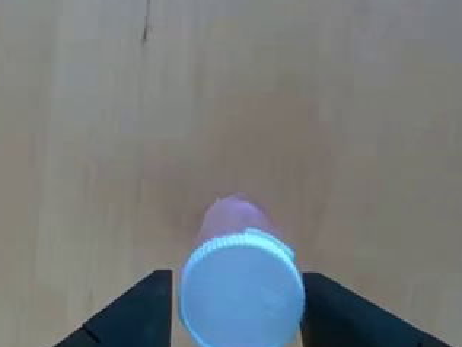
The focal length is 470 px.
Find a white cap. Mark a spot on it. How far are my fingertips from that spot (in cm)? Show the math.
Where the fingertips would meet: at (238, 295), depth ≈ 11.0 cm
White cap: at (241, 296), depth ≈ 9.0 cm
Ahead = object depth - fingertip depth = 9.0 - 11.0 = -2.0 cm
Right of the fingertips ≈ -0.1 cm
Down from the fingertips ≈ -0.3 cm
Distance = sqrt(ahead^2 + right^2 + down^2) = sqrt((-2.0)^2 + (-0.1)^2 + (-0.3)^2) = 2.0 cm
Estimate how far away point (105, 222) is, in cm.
15.8
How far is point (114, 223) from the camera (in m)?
0.158
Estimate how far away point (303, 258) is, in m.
0.157
